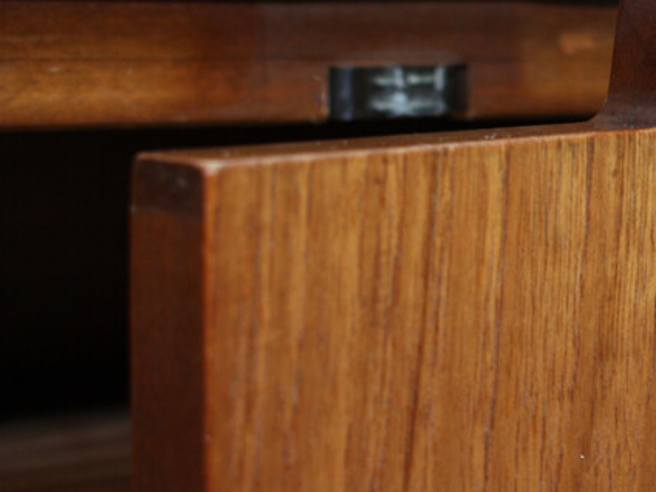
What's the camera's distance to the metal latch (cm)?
I'd estimate 61.0 centimeters.
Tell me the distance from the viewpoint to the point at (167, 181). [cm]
Roughly 42.1 centimeters.
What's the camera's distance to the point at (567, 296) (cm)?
About 47.5 centimeters.
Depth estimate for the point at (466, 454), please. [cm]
I'd say 46.1 centimeters.
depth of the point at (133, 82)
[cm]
Roughly 56.9 centimeters from the viewpoint.
